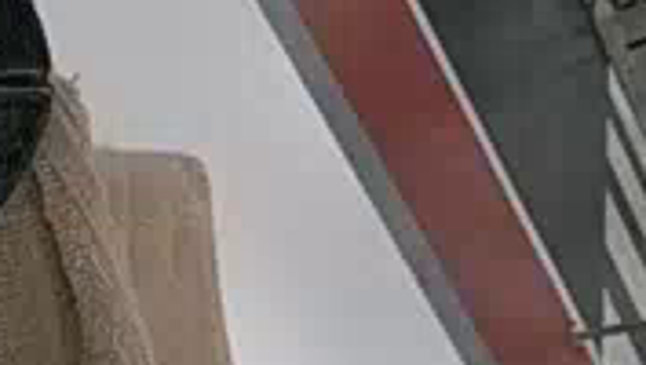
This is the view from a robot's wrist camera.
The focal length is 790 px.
> Depth to the spot at pixel (231,118), please. No need to be exact. Use a full sentence.
In camera coordinates, the spot at pixel (231,118) has a depth of 49 cm.
> Estimate the depth separation of the spot at pixel (516,286) relative to the spot at pixel (239,297). No need to be exact. Use a full sentence.
The range offset of the spot at pixel (516,286) beyond the spot at pixel (239,297) is 271 cm.
> depth from camera for the spot at pixel (213,20)
No need to be exact. Use a full sentence.
The z-distance from the camera to the spot at pixel (213,20) is 50 cm.
> please estimate depth for the spot at pixel (209,151)
No need to be exact. Use a full sentence.
By my estimate, the spot at pixel (209,151) is 47 cm from the camera.
> distance from the spot at pixel (209,151) to the spot at pixel (213,20)? No need to be exact. Use a full sentence.
The 3D distance between the spot at pixel (209,151) and the spot at pixel (213,20) comes to 9 cm.
